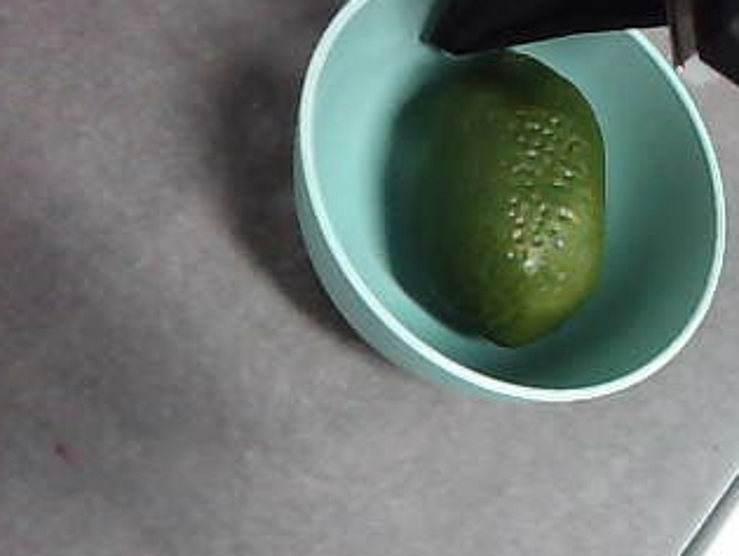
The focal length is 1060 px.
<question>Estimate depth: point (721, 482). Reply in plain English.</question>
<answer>Point (721, 482) appears at a camera distance of 32.8 cm.</answer>
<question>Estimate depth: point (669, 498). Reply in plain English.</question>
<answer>Point (669, 498) appears at a camera distance of 32.0 cm.</answer>
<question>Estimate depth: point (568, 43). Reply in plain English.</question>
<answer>Point (568, 43) appears at a camera distance of 31.1 cm.</answer>
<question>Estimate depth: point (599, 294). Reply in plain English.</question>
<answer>Point (599, 294) appears at a camera distance of 31.2 cm.</answer>
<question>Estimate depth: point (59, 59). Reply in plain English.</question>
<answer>Point (59, 59) appears at a camera distance of 30.4 cm.</answer>
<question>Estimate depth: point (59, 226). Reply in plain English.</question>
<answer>Point (59, 226) appears at a camera distance of 29.0 cm.</answer>
